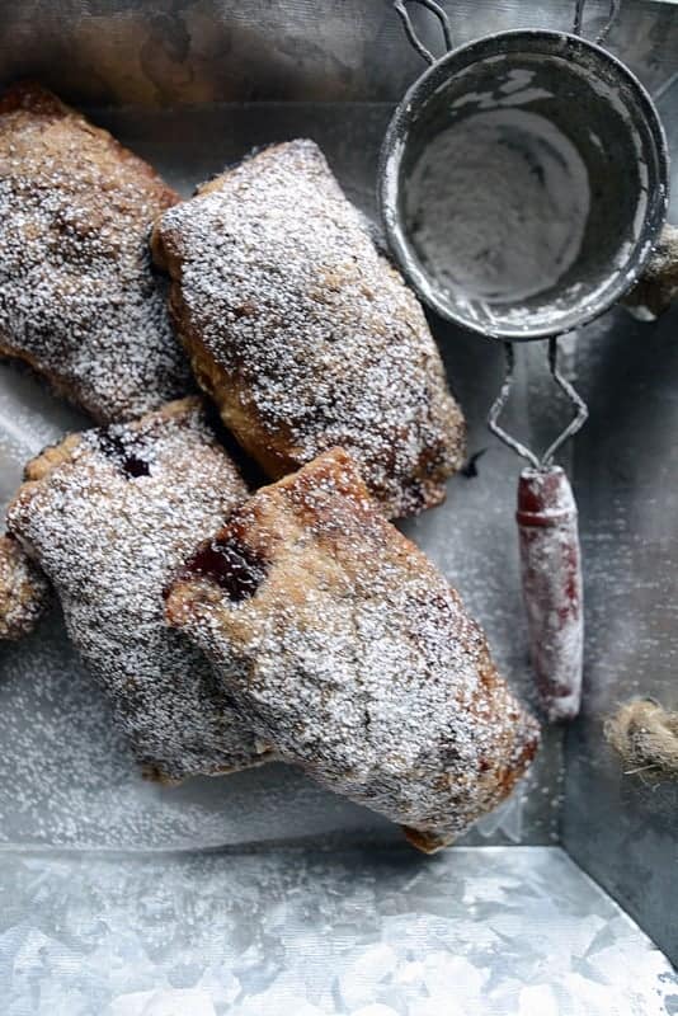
- measured depth of the baked pastry at (353, 655): 43.3cm
- the sifter metal bowl at (599, 149) depth (from camera): 47.2cm
- estimated depth of the sifter handle at (551, 586): 47.1cm
